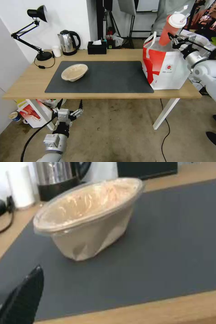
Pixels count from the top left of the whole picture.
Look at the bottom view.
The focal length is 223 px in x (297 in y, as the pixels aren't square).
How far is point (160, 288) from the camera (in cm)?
27.2
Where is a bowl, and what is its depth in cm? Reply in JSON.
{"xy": [91, 215], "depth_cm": 30.9}
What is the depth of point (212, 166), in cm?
74.5
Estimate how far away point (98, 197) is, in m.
0.45
